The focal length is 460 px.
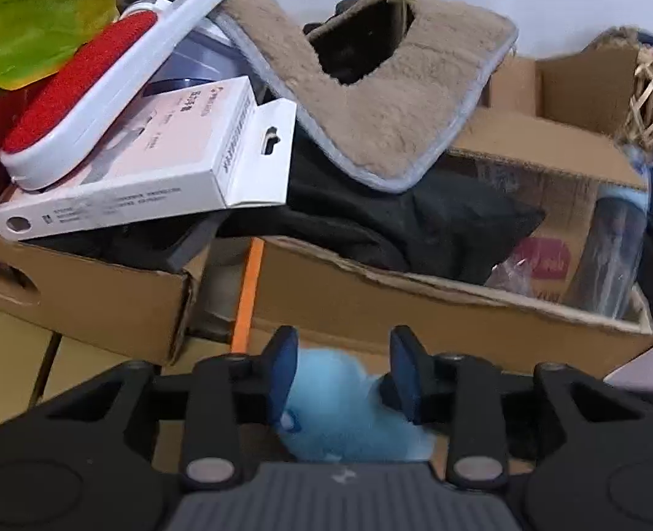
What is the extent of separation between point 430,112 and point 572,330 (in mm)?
192

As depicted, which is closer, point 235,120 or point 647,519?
point 647,519

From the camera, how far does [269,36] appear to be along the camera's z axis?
0.287m

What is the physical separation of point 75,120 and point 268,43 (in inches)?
6.14

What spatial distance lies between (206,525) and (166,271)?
0.498 feet

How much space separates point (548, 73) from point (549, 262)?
0.319 m

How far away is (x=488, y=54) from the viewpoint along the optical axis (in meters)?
0.381

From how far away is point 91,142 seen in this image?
7.29 inches

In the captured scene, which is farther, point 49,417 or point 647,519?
point 49,417

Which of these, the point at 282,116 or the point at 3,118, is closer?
the point at 3,118

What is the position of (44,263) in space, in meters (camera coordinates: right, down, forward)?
(-0.126, 0.002, 0.177)

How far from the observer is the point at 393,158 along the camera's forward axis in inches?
11.30

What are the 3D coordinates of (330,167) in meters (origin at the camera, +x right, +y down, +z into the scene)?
(0.002, -0.062, 0.284)

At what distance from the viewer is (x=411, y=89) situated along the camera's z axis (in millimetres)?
338

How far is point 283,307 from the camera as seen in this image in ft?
0.839

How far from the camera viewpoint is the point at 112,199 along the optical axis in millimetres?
180

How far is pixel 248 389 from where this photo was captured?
100 mm
